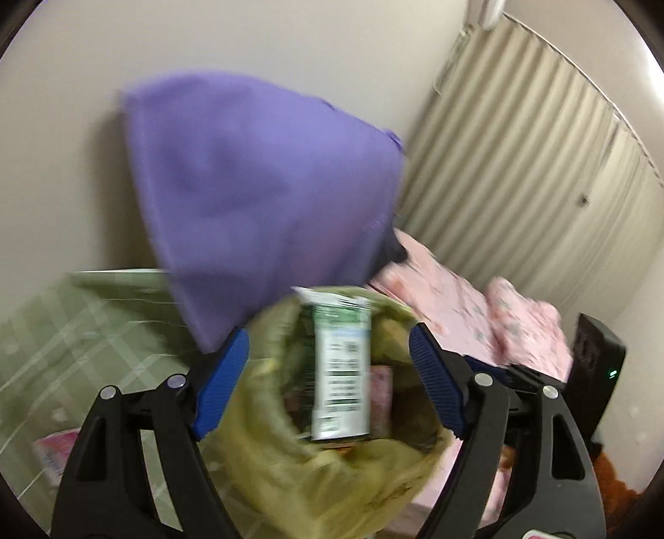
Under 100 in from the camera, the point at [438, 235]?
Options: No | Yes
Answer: Yes
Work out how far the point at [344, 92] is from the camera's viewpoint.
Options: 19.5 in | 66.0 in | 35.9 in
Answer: 19.5 in
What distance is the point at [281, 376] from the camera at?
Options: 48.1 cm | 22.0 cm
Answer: 22.0 cm
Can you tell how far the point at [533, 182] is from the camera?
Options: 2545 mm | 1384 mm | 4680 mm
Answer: 1384 mm
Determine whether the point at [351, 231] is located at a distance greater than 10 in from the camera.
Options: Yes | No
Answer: Yes
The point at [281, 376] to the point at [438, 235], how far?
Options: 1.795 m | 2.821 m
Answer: 1.795 m
